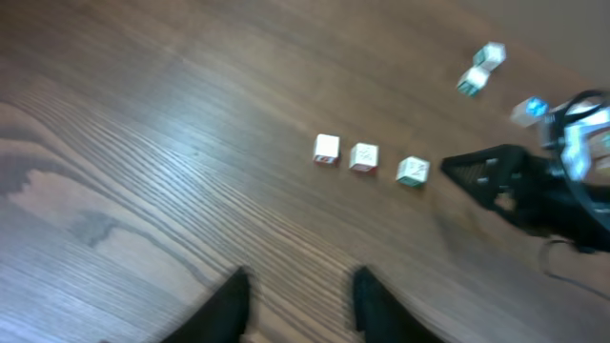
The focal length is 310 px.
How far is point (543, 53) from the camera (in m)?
0.566
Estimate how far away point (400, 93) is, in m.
0.497
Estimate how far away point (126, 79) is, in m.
0.437
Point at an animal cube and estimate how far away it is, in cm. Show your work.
Pixel: (414, 167)
Edges: (398, 167), (427, 175)
Size in pixels = √((427 - 398)² + (175 - 167)²) = 30 px
True size ≈ 4.0 cm
Distance from the camera = focal length × true size / size in pixels = 310 × 4.0 / 30 = 41.3 cm
